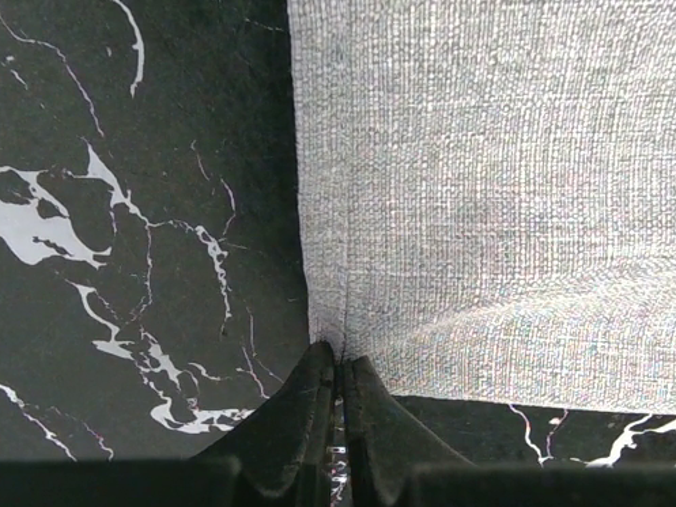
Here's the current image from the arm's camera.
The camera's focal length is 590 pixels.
the point at 303,438 depth value ... 8.6 cm
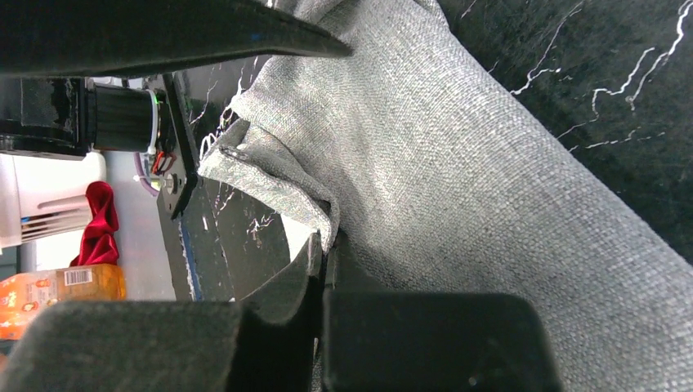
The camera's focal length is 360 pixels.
the point at 658,372 depth value ... 7.2 cm
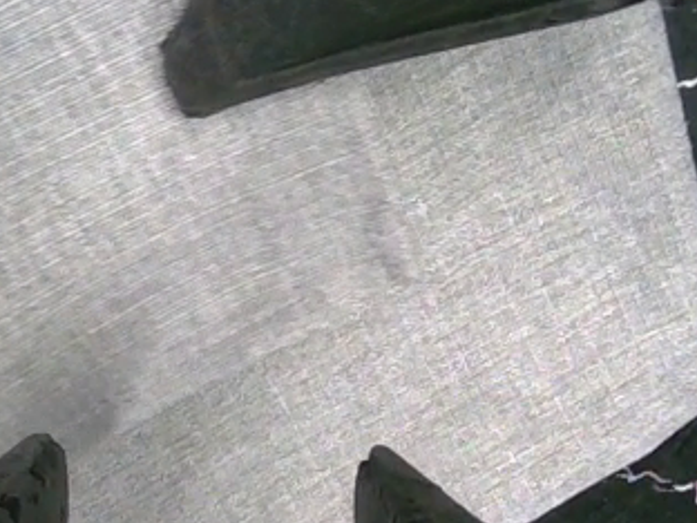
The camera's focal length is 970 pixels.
the point at 568,352 depth value ... 25.2 cm
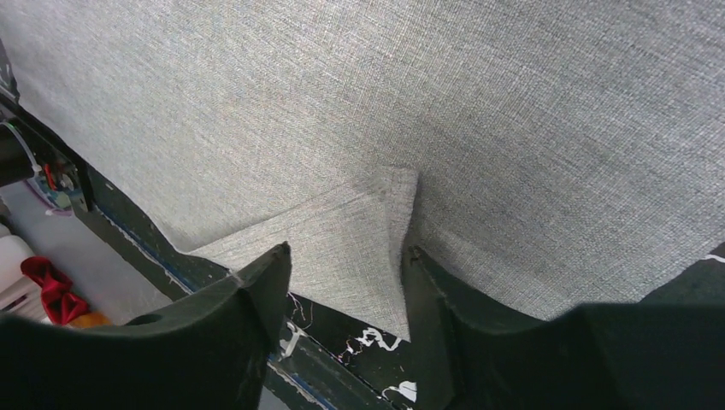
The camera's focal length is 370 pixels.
the point at 65,261 depth value ... 60.4 cm
